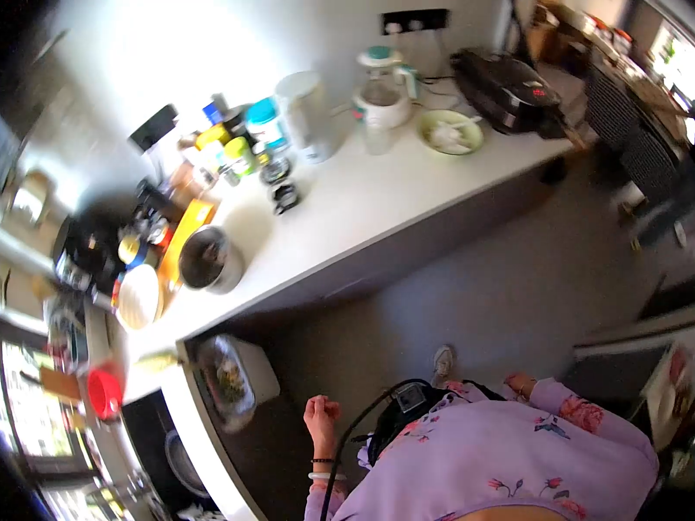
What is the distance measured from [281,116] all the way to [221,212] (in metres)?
0.361

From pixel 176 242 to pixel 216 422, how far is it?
589mm

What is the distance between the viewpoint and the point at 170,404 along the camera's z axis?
1.983 feet

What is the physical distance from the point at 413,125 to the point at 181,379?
1.025 m

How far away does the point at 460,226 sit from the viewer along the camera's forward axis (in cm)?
129.1

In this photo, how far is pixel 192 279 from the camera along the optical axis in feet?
2.257

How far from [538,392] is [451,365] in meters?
1.069

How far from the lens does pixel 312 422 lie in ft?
1.573

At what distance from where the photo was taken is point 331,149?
2.609 feet

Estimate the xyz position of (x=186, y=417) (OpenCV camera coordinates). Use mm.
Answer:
(-493, 457, 586)

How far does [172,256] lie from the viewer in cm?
74.9

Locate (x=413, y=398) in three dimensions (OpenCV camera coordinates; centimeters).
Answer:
(12.0, 26.2, 44.7)

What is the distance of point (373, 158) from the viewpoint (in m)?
0.786

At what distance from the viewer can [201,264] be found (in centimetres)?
68.6

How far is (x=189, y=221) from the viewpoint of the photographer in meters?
0.778

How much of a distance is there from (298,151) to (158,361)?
789mm

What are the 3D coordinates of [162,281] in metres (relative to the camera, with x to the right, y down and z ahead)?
(-0.607, 0.067, 0.719)
